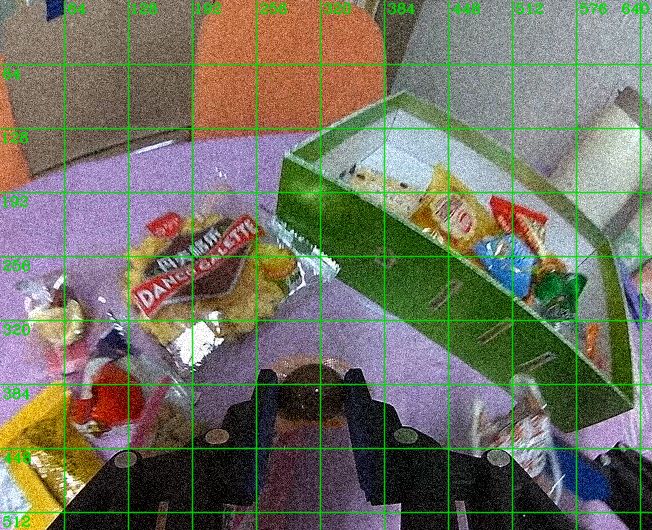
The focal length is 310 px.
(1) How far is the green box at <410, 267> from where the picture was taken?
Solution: Approximately 6.2 inches
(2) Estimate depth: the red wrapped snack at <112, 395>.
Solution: Approximately 3.4 inches
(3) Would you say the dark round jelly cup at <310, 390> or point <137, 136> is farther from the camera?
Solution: Point <137, 136>
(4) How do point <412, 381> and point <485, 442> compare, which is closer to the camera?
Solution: Point <485, 442>
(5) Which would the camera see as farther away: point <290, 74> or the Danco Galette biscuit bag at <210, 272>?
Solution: Point <290, 74>
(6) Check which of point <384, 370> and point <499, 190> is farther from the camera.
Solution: Point <499, 190>
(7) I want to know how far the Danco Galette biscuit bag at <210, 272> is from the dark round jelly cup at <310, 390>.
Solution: Approximately 3.1 inches
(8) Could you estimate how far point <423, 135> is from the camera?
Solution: Approximately 11.9 inches
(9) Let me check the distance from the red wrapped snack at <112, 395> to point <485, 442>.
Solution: Approximately 5.6 inches
